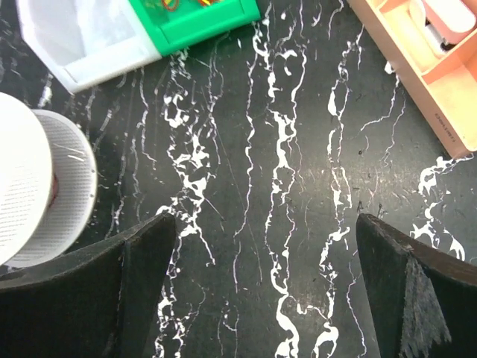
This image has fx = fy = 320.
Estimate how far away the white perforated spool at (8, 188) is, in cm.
34.0
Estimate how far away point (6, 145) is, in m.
0.34
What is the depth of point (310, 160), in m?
0.35
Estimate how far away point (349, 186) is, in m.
0.34
